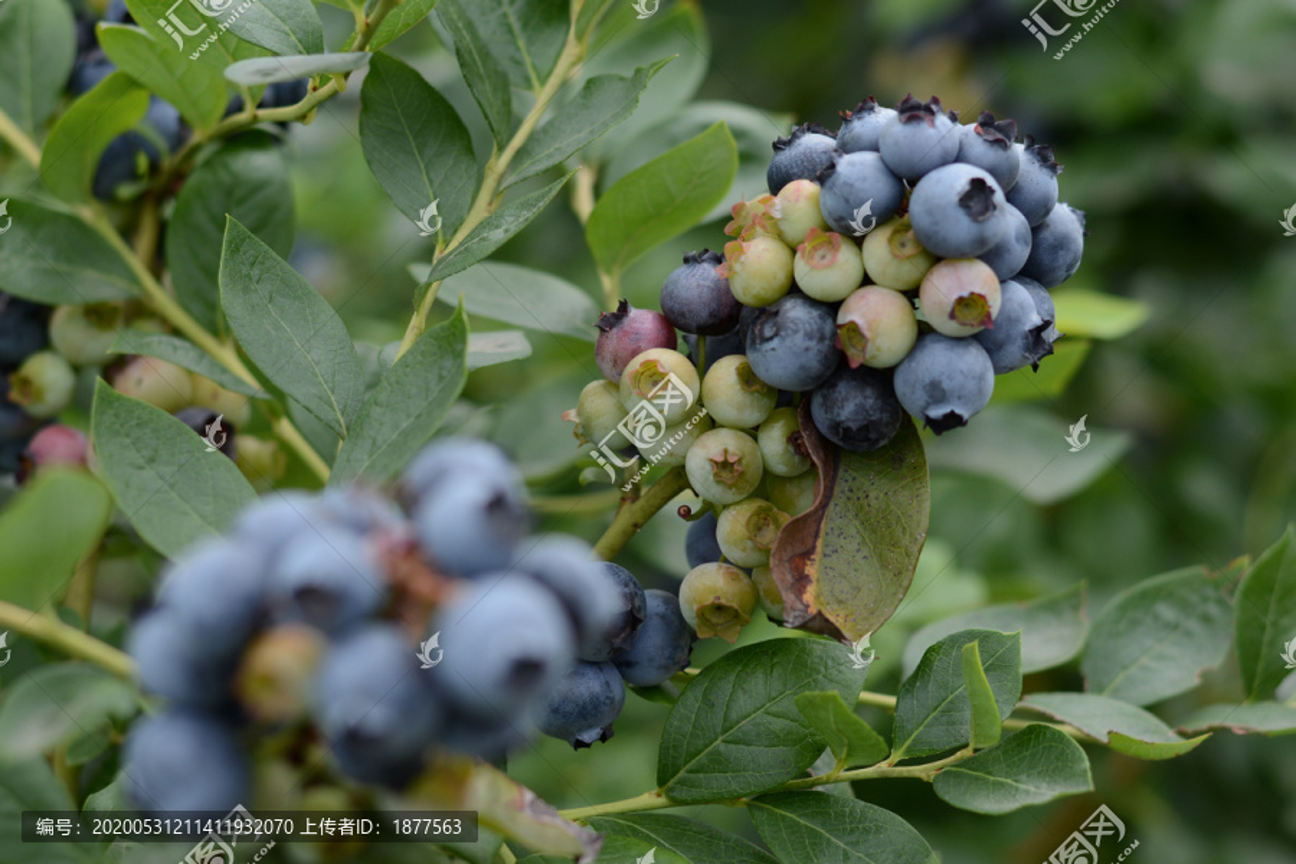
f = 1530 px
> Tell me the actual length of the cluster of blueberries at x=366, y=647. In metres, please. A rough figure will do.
0.06 metres end to end.
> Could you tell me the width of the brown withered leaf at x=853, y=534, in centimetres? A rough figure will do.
It measures about 2 centimetres.
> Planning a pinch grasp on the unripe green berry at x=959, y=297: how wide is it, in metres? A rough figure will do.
I'd put it at 0.01 metres.
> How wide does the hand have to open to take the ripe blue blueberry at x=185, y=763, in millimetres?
Best guess: 14 millimetres.
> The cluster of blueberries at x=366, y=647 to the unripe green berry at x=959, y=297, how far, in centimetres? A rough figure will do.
Best guess: 10 centimetres.
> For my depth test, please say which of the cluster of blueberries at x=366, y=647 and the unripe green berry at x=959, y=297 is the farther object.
The unripe green berry, by depth.
